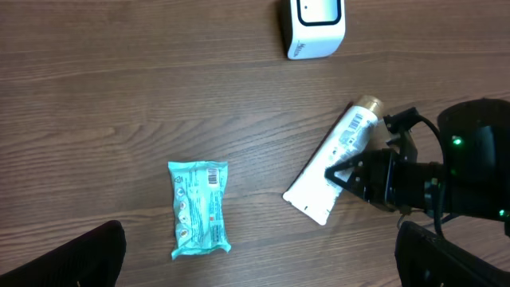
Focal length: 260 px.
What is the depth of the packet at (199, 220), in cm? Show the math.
True size ≈ 12.6 cm
Edges: (198, 161), (201, 253)
Size in the image = √((201 − 198)² + (253 − 161)²) = 92 px
Depth = focal length × true size ÷ size in the image = 260 × 12.6 ÷ 92 = 35.6 cm
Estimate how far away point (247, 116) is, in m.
0.415
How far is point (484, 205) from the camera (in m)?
0.252
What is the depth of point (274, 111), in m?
0.425
